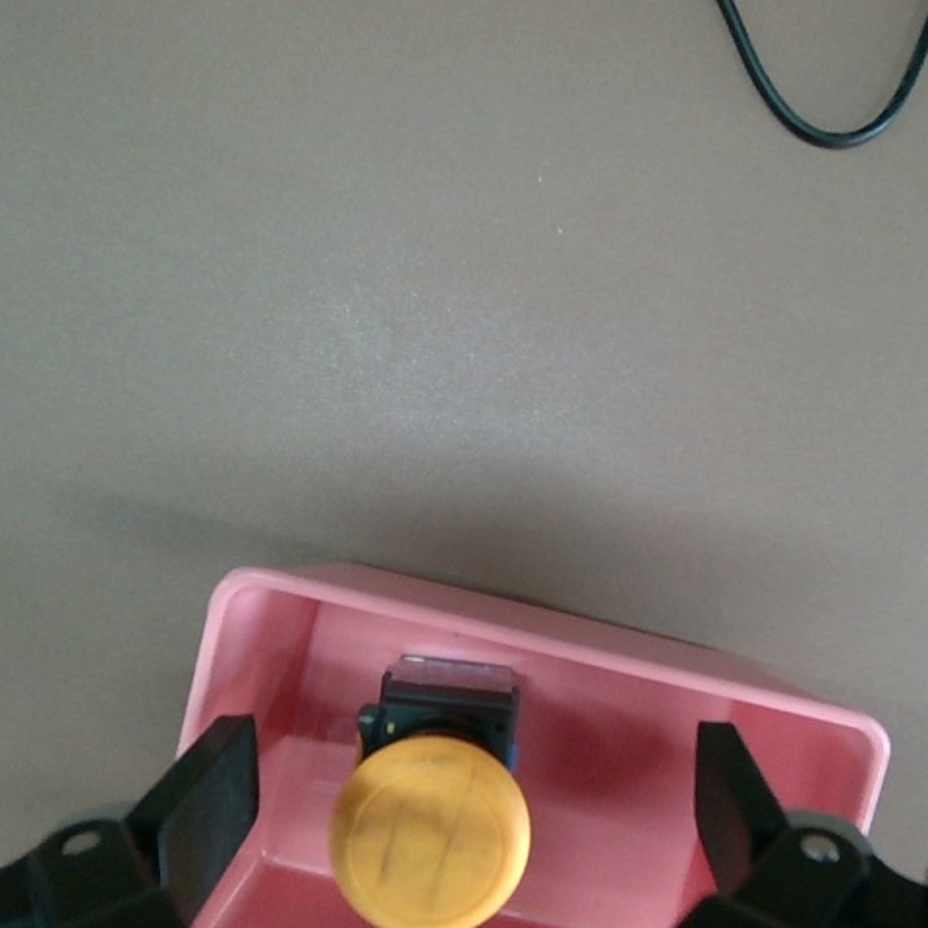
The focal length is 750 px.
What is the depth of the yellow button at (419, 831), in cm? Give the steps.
Real span ~ 3.7 cm
Edges: (331, 831), (528, 831)
Apparent span = 528 - 331 = 197 px
Distance from the camera = focal length * real span / apparent span = 750 * 3.7 / 197 = 14.1 cm
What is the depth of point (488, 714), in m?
0.178
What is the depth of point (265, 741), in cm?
20.0
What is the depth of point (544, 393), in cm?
22.1
